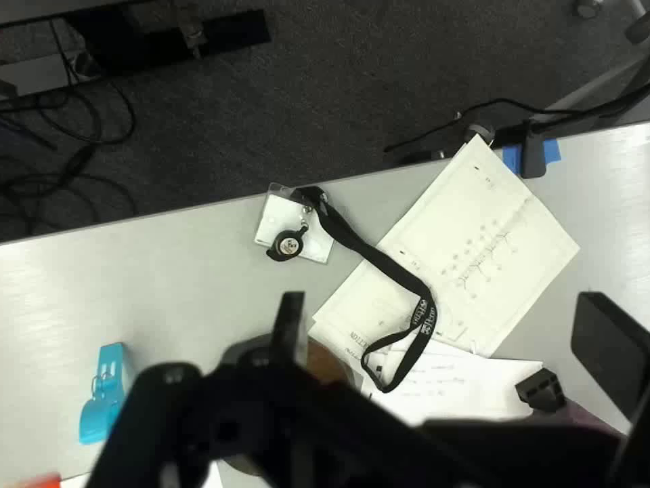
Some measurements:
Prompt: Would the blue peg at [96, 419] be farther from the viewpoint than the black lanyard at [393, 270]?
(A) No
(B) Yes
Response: A

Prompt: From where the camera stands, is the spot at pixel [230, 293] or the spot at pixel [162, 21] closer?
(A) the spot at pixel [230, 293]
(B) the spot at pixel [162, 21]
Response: A

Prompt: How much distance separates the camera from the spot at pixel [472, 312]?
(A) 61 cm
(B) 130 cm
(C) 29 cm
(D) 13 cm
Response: A

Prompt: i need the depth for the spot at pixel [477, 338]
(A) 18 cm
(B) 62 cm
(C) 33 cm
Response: B

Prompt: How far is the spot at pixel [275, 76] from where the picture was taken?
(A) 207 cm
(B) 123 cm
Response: B

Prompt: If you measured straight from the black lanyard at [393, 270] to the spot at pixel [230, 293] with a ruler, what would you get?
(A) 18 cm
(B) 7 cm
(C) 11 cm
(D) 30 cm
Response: A

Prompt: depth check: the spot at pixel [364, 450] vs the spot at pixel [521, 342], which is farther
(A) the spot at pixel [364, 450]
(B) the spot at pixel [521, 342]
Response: B

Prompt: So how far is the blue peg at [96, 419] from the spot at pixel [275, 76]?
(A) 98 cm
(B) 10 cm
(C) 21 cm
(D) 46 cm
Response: A

